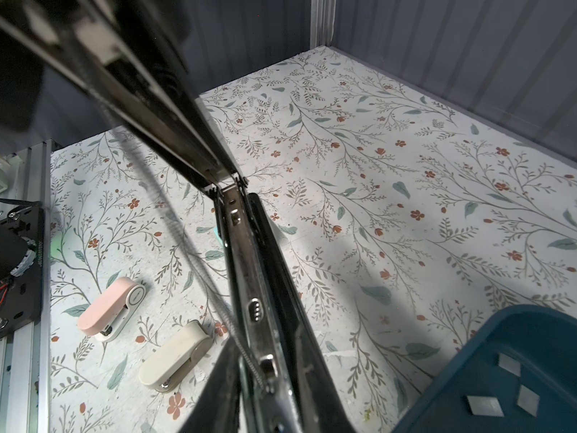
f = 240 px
(1) Let me know the depth of the surface at (294, 64). Roughly is fine.
Solution: Roughly 62 centimeters
(2) Check which of the surface at (24, 237) and the surface at (50, 402) is farther from the camera.
Solution: The surface at (24, 237)
(3) What's the z-distance of the surface at (106, 311) from the camera? Roughly is fine.
Solution: Roughly 24 centimeters
(4) Distance of the surface at (554, 194) from the lens? Roughly is fine.
Solution: Roughly 36 centimeters
(5) Compute the depth of the surface at (106, 154) in camera coordinates. Roughly is fine.
Solution: Roughly 45 centimeters
(6) At what distance from the camera does the surface at (126, 186) appear? Roughly is fine.
Solution: Roughly 40 centimeters
